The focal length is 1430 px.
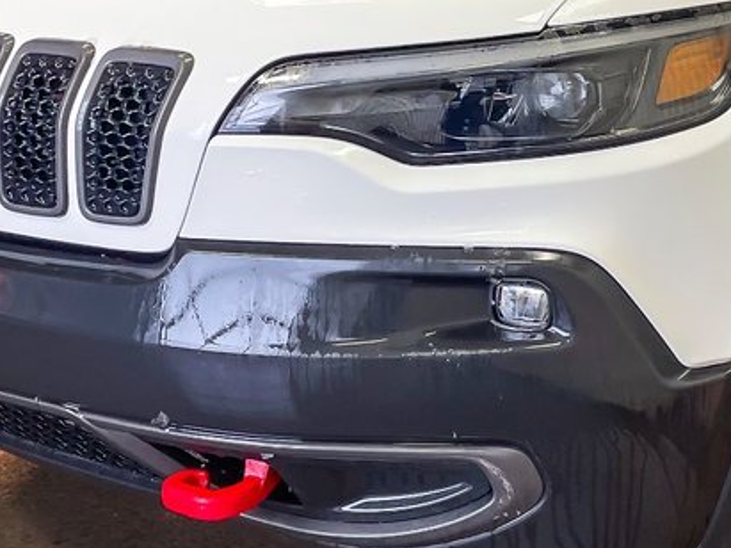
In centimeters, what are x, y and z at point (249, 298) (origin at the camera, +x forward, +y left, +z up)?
(140, 11, -2)

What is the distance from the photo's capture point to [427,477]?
4.84ft

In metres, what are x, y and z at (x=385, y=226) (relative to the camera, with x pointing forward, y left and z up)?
(1.37, -0.02, 0.05)

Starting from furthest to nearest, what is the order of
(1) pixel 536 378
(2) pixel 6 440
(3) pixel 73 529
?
(3) pixel 73 529
(2) pixel 6 440
(1) pixel 536 378

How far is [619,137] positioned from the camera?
4.48 feet

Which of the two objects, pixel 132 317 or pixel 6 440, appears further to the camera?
pixel 6 440

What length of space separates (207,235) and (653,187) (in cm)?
44

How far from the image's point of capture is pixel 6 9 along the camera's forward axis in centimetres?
161

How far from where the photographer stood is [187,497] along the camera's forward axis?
4.96ft

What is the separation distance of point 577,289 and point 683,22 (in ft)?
0.99

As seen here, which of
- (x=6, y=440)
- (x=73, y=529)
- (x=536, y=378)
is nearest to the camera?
(x=536, y=378)

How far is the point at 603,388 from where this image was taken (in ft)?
4.43

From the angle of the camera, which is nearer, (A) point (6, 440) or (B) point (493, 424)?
(B) point (493, 424)

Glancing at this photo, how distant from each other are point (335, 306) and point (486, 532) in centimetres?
28

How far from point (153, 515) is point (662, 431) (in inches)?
58.7

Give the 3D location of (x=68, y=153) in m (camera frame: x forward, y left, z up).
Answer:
(1.51, 0.30, 0.12)

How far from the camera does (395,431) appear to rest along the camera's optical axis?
139 centimetres

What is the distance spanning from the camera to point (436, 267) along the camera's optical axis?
135 centimetres

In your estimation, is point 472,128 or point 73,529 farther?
point 73,529

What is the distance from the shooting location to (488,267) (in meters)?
1.34

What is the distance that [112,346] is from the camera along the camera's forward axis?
1464 mm

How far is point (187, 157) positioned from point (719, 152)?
1.72ft

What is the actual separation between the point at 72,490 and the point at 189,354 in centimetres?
147
